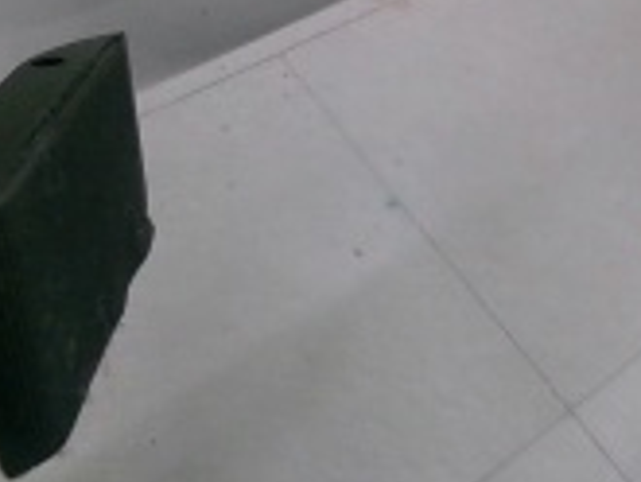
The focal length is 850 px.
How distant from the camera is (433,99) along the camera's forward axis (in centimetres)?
17.6

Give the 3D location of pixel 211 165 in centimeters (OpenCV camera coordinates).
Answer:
(-2.1, -1.5, 16.5)

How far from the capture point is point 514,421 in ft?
0.47

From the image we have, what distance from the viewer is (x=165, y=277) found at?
0.15 metres

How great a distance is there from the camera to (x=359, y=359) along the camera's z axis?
0.484 ft

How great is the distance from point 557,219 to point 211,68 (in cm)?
7.7

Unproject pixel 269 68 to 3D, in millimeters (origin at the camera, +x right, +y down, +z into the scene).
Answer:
(-10, -37, 178)

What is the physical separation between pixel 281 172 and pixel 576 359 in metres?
0.07

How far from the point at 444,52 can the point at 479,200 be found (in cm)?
3.8

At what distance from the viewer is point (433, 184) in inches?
6.53

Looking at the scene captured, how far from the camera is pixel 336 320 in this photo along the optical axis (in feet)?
0.49

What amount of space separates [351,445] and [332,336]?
0.02 meters

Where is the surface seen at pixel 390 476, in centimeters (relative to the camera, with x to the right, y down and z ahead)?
(1.2, 3.8, 13.8)

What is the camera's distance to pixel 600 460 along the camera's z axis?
14.2 cm

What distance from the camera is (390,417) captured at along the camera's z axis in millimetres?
143

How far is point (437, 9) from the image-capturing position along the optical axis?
0.619 ft

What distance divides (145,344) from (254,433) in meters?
0.02

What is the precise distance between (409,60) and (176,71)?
0.05 m
